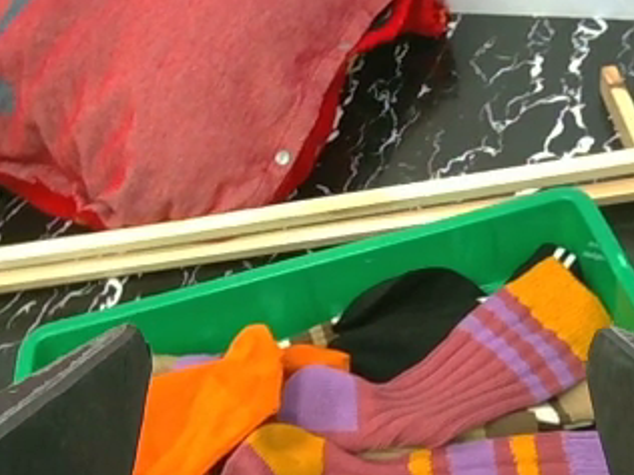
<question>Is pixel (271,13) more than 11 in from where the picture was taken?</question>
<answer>yes</answer>
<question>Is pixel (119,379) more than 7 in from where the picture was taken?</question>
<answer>no</answer>
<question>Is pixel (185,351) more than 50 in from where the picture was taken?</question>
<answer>no</answer>
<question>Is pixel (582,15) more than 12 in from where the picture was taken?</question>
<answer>yes</answer>
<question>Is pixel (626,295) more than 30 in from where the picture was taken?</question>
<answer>no</answer>
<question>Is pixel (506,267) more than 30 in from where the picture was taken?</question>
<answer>no</answer>
